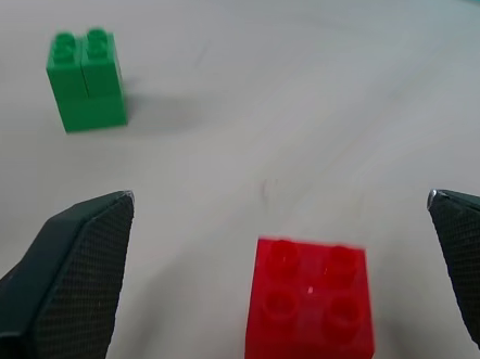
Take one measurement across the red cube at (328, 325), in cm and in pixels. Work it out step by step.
Actual span ≈ 2.8 cm
Opposite edges: (249, 315), (373, 331)
Apparent span = √((373 - 249)² + (331 - 315)²) = 125 px
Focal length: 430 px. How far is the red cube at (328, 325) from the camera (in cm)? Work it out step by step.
Depth = focal length × actual span / apparent span = 430 × 2.8 / 125 = 9.6 cm
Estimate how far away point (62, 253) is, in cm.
6.7
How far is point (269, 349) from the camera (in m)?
0.096
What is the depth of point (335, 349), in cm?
9.3
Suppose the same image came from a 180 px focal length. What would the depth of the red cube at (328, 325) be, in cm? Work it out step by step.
Depth = focal length × actual span / apparent span = 180 × 2.8 / 125 = 4.0 cm
